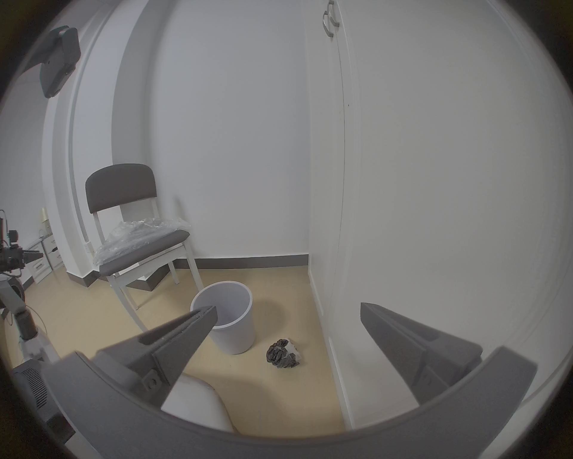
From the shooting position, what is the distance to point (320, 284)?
578 mm

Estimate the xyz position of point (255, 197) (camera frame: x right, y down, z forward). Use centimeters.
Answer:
(-18.6, -19.4, 91.3)

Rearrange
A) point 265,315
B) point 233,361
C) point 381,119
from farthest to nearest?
point 265,315 → point 233,361 → point 381,119

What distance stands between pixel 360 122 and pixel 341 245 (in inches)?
10.27

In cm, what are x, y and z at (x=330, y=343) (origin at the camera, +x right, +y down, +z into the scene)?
(14.3, 37.2, 43.2)

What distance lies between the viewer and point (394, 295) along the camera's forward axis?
16.9 centimetres

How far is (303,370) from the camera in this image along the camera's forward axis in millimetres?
451

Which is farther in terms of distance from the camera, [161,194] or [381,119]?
[161,194]

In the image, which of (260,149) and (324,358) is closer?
(324,358)

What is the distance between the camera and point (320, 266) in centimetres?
56.1

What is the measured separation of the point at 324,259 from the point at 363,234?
27.6cm

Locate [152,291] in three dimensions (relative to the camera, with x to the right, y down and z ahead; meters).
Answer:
(-0.914, 0.416, 0.797)

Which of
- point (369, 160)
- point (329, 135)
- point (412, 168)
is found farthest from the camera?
point (329, 135)

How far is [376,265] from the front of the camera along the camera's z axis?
0.697 feet

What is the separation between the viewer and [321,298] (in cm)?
57.3

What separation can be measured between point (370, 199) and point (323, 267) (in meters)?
0.343

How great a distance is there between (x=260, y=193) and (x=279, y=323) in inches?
27.97

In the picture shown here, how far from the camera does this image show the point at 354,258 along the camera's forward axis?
0.950 feet

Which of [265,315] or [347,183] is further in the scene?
[265,315]

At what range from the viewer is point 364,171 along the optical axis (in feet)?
0.751

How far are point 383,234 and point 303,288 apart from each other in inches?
30.15

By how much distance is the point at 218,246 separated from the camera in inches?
40.09

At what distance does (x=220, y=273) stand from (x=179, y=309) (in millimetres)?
379
